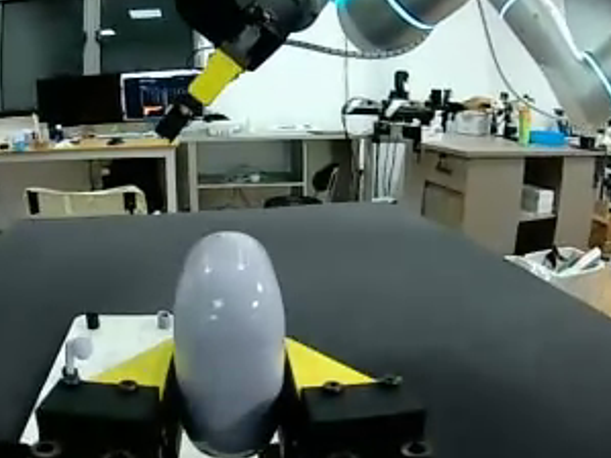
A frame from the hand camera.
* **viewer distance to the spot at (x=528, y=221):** 213 cm
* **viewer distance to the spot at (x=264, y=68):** 273 cm
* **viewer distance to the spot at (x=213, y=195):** 263 cm
